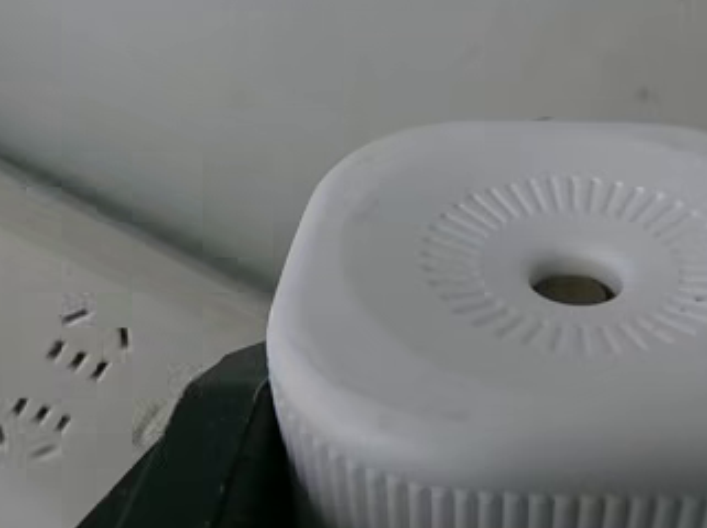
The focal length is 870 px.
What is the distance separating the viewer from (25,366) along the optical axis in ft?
0.913

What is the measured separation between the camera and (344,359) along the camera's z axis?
0.223 feet

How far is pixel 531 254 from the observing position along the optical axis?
0.269 feet

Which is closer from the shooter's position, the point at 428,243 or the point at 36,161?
the point at 428,243

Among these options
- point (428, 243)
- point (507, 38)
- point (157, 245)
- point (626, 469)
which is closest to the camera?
point (626, 469)

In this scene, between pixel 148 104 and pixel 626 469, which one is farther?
pixel 148 104

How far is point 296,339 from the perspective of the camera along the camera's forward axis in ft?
0.233

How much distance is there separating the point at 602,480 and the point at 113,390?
0.246m

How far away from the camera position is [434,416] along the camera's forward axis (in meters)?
0.062

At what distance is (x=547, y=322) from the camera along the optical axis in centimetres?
7.1

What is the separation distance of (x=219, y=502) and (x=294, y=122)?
0.183 metres

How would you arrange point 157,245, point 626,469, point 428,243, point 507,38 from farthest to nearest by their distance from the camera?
point 157,245, point 507,38, point 428,243, point 626,469

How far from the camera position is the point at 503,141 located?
3.81 inches

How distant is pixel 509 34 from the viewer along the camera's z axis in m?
0.212

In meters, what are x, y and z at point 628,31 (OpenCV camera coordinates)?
(0.068, -0.058, 0.206)

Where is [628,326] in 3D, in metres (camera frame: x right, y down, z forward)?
(0.023, 0.005, 0.070)

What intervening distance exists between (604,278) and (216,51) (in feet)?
0.547

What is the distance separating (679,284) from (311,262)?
1.32 inches

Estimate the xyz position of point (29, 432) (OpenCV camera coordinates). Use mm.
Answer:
(-104, 55, 298)

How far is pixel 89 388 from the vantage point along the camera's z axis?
0.285m

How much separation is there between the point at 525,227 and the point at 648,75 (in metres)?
0.149

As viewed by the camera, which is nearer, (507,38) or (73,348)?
(507,38)

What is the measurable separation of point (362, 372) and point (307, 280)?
1.3cm
